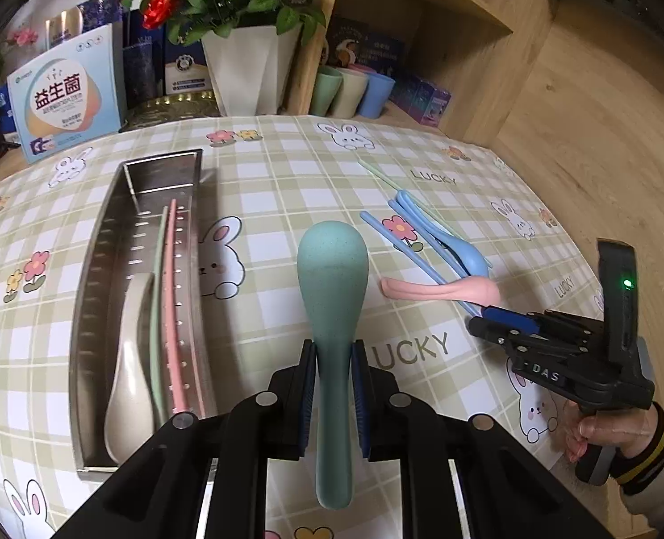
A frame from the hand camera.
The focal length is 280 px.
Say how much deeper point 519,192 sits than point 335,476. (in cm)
40.6
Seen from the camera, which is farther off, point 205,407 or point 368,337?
point 368,337
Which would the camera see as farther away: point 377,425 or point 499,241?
point 499,241
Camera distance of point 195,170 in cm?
22.2
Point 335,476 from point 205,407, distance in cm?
7.5
